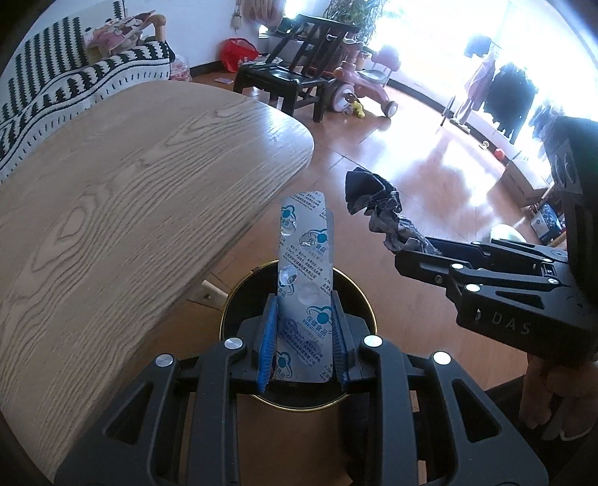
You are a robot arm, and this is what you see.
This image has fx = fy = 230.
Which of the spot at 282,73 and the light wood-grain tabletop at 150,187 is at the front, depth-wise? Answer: The light wood-grain tabletop at 150,187.
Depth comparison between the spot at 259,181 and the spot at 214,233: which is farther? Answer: The spot at 259,181.
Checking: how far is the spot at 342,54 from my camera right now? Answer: 42.6 inches.
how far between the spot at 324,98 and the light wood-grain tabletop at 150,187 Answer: 47.6 inches.
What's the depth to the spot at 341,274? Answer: 15.2 inches.
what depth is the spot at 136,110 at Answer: 10.6 inches.
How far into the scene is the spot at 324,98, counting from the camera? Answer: 43.1 inches.
